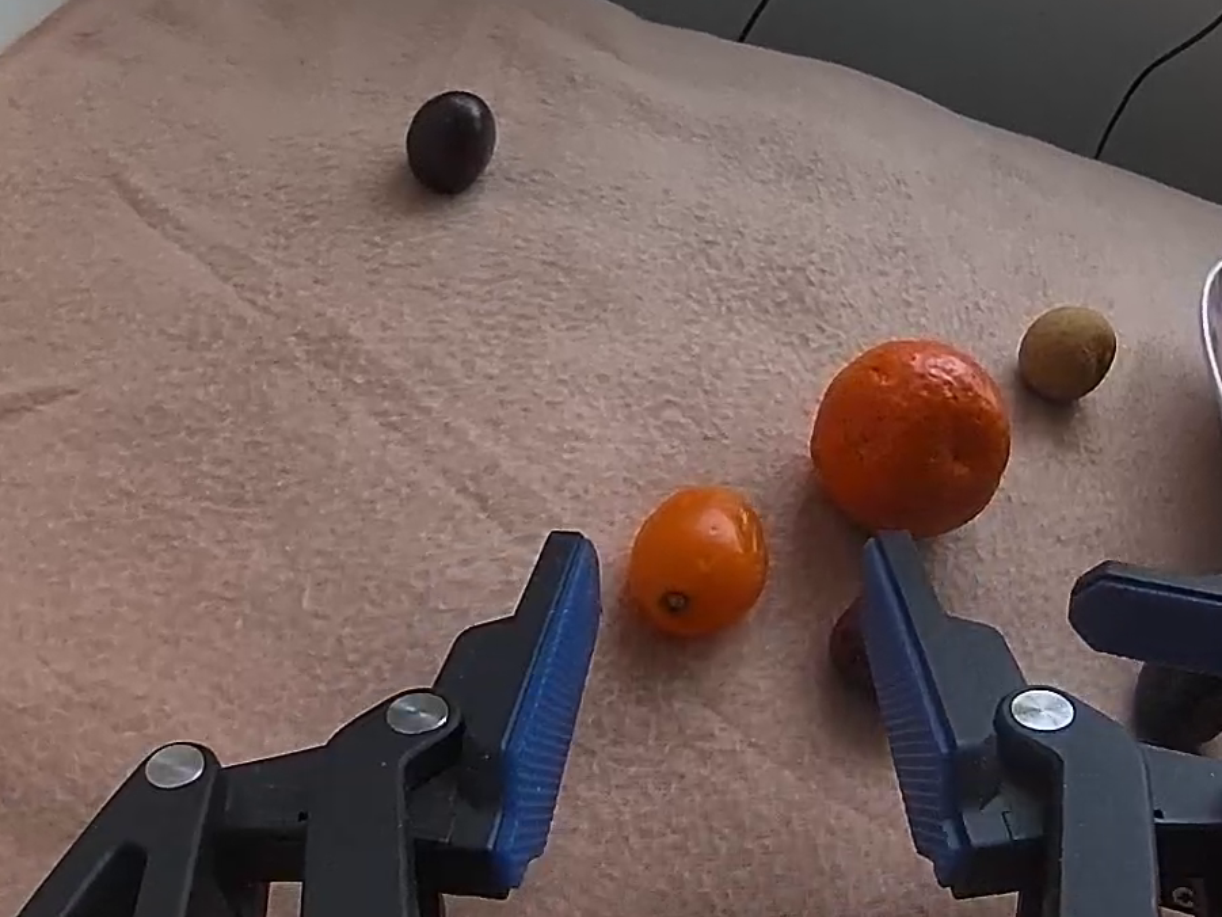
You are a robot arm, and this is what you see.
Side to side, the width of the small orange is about 0.024 metres.
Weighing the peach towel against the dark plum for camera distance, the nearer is the peach towel.
